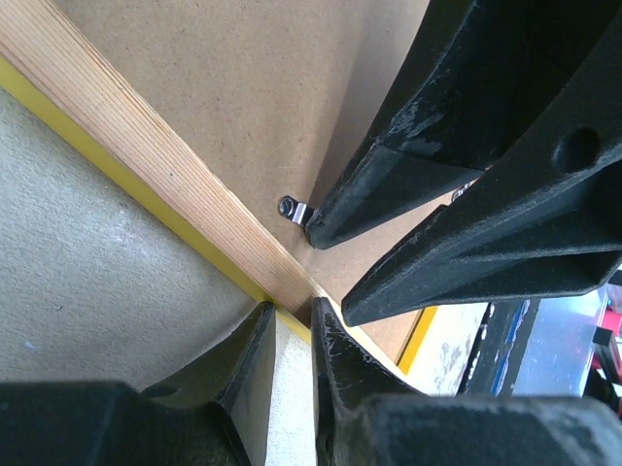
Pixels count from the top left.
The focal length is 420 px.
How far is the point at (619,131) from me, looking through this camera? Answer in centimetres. 7.4 cm
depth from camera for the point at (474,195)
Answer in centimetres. 10.1 cm
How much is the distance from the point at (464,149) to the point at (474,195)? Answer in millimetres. 43 mm
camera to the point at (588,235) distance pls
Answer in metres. 0.111 m
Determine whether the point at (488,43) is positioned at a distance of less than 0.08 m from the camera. Nope
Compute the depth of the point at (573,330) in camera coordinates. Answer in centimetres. 57.3 cm
